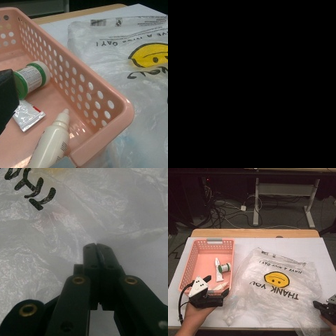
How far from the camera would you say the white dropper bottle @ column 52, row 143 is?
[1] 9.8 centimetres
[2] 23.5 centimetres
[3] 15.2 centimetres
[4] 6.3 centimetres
[3] 15.2 centimetres
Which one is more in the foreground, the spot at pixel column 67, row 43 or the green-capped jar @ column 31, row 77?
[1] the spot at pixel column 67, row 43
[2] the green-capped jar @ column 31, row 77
[2] the green-capped jar @ column 31, row 77
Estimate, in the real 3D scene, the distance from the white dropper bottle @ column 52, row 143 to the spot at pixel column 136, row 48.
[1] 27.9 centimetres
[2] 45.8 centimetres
[1] 27.9 centimetres
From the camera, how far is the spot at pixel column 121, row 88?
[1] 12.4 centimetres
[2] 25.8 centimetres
[2] 25.8 centimetres
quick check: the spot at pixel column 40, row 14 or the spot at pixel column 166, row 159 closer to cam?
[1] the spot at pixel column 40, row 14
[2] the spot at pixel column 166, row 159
[2] the spot at pixel column 166, row 159
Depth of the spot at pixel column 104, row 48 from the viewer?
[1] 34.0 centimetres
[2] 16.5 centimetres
[1] 34.0 centimetres
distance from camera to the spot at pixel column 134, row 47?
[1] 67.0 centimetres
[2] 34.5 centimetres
[2] 34.5 centimetres
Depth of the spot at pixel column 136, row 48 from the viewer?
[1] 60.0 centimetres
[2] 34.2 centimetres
[2] 34.2 centimetres
